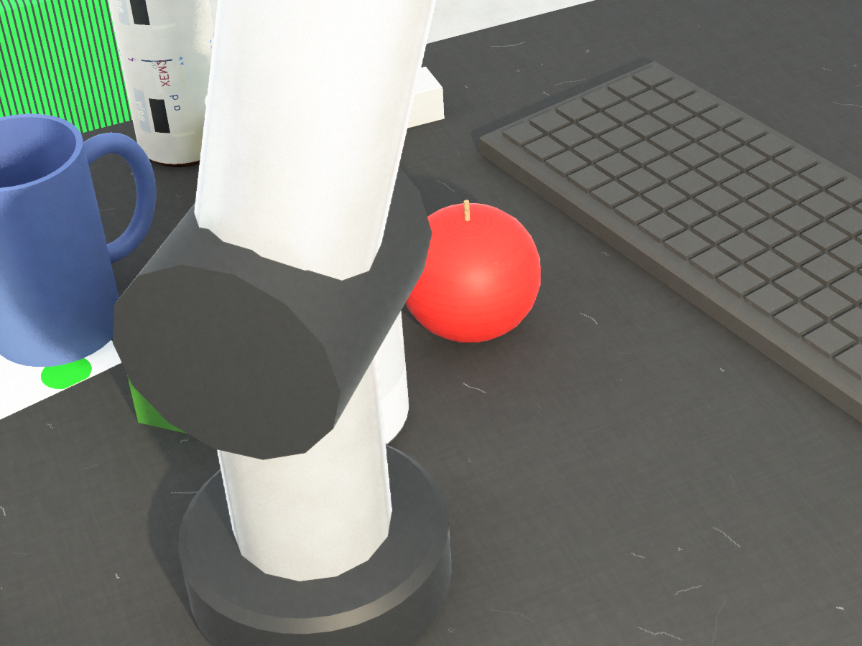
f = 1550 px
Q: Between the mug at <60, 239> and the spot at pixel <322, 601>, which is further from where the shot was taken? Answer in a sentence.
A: I think the mug at <60, 239>.
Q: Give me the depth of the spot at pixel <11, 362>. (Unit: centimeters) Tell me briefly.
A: 75.4 centimetres from the camera.
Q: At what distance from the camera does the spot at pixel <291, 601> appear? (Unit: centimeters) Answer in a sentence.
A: Its depth is about 58.2 centimetres.
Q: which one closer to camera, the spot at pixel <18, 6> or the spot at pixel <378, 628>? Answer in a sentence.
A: The spot at pixel <378, 628> is closer.
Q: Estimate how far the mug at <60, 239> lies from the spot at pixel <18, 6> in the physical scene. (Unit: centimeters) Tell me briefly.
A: approx 164.9 centimetres
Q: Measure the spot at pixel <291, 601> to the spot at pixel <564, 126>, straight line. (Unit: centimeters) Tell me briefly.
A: Approximately 37.6 centimetres.
